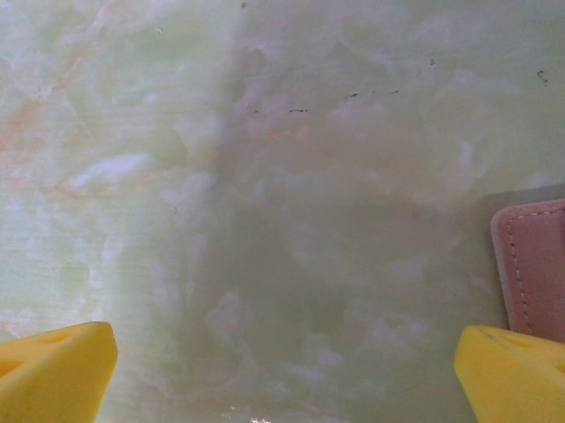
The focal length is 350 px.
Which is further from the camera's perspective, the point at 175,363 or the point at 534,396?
the point at 175,363

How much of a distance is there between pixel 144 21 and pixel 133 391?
0.123 metres

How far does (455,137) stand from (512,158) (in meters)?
0.016

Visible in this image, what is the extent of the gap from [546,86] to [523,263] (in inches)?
1.92

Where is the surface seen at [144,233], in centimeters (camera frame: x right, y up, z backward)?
(-4.5, -0.7, -11.2)

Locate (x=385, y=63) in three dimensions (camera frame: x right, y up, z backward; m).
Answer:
(0.030, 0.044, -0.102)

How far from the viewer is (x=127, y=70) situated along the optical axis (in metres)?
0.117

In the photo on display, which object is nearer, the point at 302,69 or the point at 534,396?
the point at 534,396

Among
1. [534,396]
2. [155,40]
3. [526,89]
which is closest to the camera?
[534,396]

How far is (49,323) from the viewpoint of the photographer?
116mm

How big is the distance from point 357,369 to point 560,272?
2.35 inches

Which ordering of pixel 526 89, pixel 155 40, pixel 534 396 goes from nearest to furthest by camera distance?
pixel 534 396, pixel 526 89, pixel 155 40

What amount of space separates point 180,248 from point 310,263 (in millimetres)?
41

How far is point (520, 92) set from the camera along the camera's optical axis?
0.311ft

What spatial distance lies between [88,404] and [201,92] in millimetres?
92

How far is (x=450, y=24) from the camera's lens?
9.9 centimetres

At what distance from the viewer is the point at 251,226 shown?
106 mm

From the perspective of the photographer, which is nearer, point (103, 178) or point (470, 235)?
point (470, 235)

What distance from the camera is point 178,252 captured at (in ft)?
0.360

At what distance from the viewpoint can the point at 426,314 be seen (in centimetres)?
9.5

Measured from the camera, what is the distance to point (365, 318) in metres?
0.098

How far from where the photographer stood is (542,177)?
0.303 feet

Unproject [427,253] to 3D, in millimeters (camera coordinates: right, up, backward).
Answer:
(40, -12, -96)
